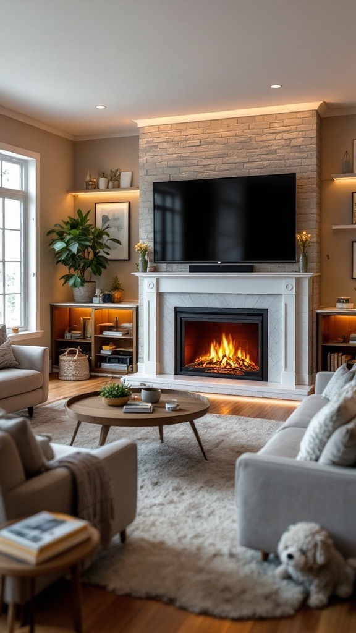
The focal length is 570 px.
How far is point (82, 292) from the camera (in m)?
7.262
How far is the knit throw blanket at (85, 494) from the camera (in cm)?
235.4
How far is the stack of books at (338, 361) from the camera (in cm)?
603.1
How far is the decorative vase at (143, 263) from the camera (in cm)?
669.9
